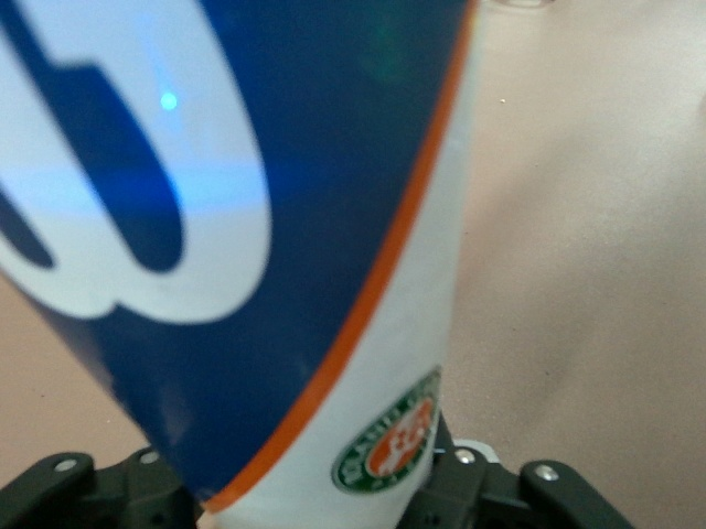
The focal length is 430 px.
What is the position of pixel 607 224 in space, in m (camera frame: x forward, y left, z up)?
(0.308, -0.182, 0.033)

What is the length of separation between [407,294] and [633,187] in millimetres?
346

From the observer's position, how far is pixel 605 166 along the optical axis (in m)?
0.364

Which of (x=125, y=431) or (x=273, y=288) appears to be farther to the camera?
(x=125, y=431)

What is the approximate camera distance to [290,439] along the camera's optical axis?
77mm

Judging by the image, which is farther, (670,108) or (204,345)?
(670,108)

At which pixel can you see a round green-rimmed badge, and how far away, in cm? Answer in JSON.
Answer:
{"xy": [388, 436], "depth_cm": 8.3}

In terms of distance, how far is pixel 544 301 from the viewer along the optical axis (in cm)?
25.6

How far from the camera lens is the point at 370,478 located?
8.5 centimetres

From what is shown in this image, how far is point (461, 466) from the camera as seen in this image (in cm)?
9.5

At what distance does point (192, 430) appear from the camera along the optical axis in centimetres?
7.6

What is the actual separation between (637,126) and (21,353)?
0.531 meters

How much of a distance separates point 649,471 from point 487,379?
7.6cm

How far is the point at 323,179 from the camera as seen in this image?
63 millimetres

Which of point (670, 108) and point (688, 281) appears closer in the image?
point (688, 281)

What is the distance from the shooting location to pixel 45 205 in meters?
0.062

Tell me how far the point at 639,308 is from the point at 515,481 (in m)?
0.207

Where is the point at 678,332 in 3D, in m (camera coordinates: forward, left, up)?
(0.238, -0.181, -0.036)
